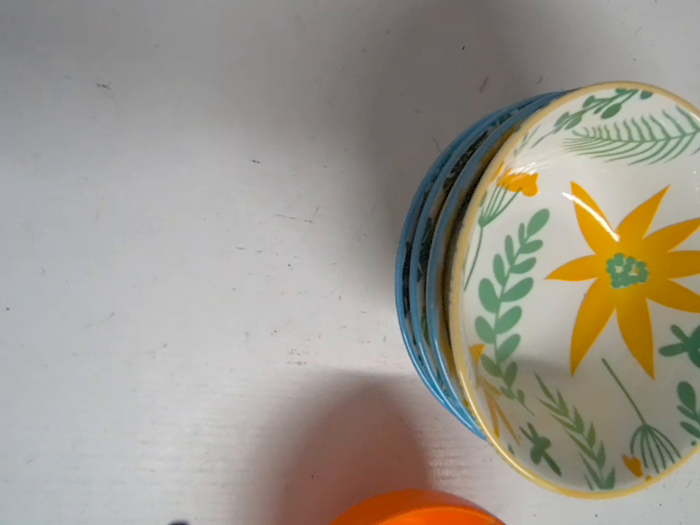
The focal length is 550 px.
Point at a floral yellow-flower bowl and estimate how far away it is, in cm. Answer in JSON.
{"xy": [606, 255], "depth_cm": 22.1}
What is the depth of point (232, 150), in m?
0.23
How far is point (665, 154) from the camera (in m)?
0.19
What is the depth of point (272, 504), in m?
0.24
